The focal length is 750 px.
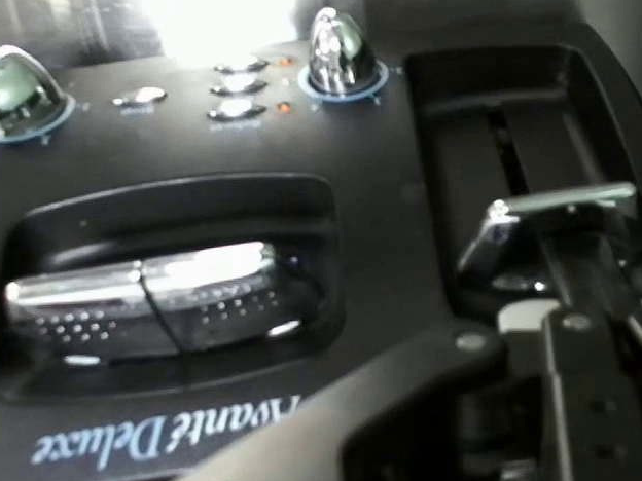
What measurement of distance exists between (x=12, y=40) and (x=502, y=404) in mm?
207

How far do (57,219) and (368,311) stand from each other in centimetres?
8.3

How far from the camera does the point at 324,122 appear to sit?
20.4 cm

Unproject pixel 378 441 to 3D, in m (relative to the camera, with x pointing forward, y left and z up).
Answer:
(0.100, -0.008, -0.026)

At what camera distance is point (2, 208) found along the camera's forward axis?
19.8 cm

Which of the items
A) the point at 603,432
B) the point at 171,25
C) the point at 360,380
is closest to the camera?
the point at 603,432

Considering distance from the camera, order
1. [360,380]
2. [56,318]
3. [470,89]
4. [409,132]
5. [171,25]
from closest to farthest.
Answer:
[360,380]
[56,318]
[409,132]
[470,89]
[171,25]

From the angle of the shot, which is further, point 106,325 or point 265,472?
point 106,325

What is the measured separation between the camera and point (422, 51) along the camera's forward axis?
22.5 centimetres

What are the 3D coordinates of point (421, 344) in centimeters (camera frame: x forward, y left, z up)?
(11.9, -1.6, -1.6)

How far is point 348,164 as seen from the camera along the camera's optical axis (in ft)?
0.63

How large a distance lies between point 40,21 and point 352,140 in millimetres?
118

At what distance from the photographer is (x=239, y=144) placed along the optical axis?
0.663ft

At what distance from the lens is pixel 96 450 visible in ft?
0.54

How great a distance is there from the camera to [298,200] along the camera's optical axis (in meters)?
0.20

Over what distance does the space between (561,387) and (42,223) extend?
142 millimetres

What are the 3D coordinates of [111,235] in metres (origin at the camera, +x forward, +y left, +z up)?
(0.201, 0.052, 0.001)

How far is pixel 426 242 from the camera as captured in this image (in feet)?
0.57

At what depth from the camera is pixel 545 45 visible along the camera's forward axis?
8.85 inches

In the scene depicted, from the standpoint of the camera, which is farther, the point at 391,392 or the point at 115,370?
the point at 115,370

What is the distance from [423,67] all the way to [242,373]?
10.9 cm

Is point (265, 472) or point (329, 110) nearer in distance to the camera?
point (265, 472)
